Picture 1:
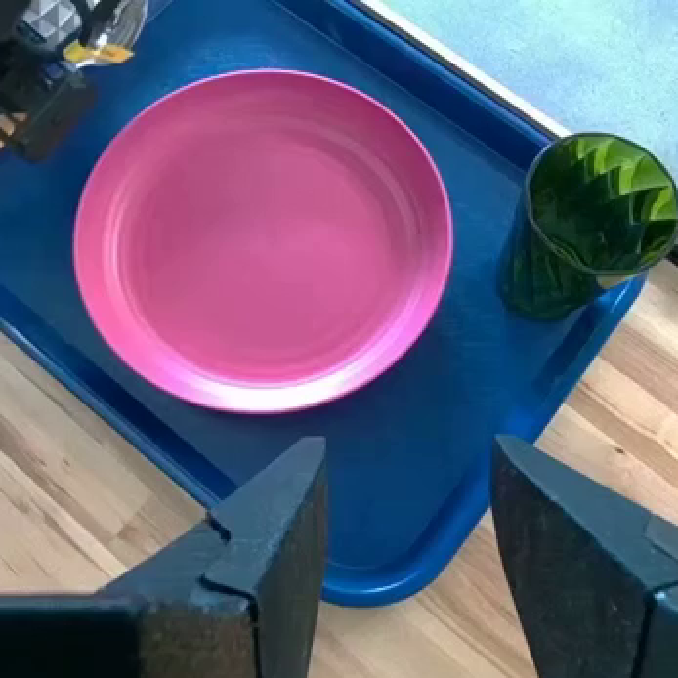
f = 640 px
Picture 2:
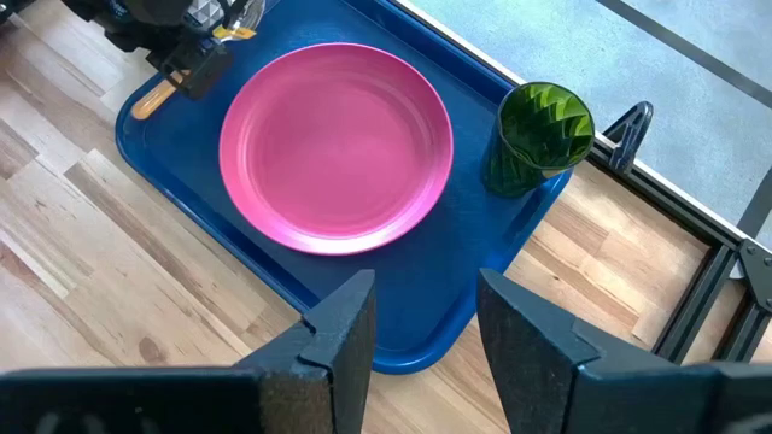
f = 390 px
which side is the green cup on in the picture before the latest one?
Right.
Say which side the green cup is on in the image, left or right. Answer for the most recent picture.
Right.
